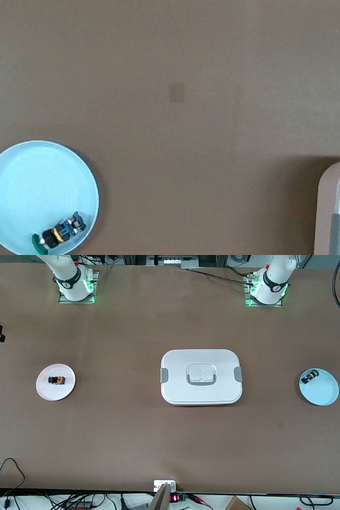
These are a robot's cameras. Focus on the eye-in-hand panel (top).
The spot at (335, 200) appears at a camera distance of 501 mm.
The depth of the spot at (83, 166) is 614 mm.
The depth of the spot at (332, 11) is 650 mm.
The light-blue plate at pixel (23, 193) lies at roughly 619 mm from the camera.
